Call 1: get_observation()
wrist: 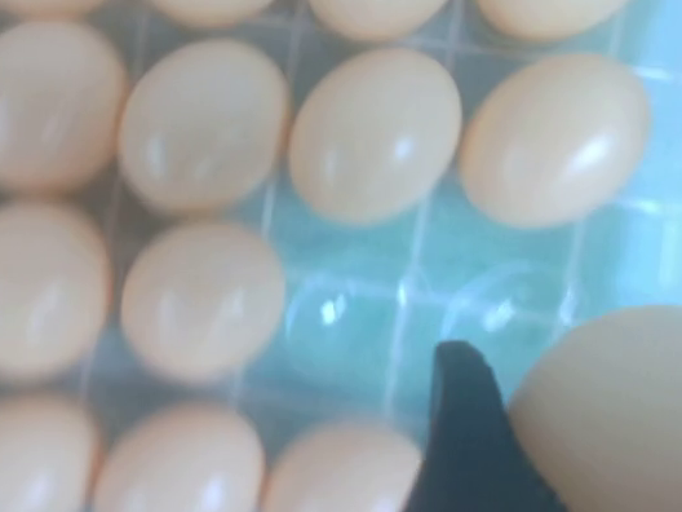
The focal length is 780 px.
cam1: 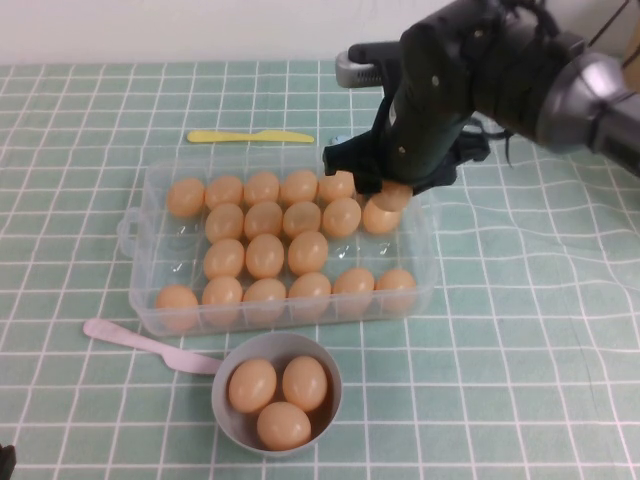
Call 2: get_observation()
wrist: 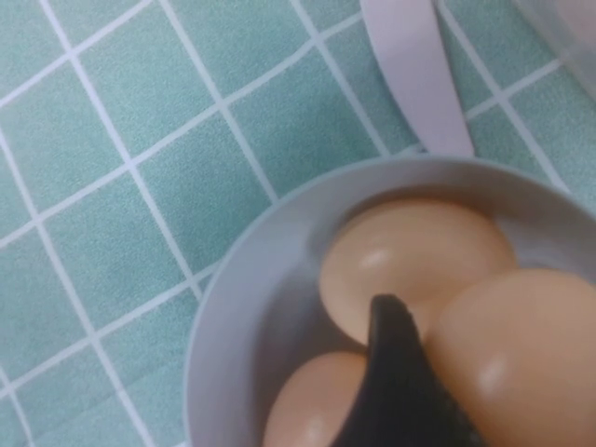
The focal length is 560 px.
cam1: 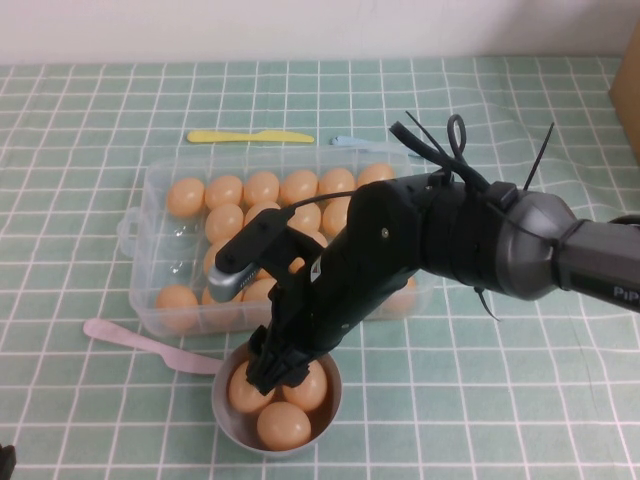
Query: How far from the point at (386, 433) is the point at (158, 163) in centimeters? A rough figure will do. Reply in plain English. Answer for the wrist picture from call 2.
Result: They're about 17cm apart.
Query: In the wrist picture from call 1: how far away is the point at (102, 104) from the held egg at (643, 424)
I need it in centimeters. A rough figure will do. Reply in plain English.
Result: About 16cm.
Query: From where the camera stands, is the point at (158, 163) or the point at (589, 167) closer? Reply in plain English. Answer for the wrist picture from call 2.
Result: The point at (589, 167) sits closer.
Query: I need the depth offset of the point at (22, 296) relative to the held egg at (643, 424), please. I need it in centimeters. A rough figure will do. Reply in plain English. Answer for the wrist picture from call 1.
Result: The point at (22, 296) is 10cm farther back.
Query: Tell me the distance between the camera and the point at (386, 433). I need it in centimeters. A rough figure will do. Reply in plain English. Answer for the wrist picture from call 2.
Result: It's about 7cm away.
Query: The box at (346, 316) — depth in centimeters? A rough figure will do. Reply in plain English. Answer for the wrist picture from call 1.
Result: The box at (346, 316) sits about 25cm away.
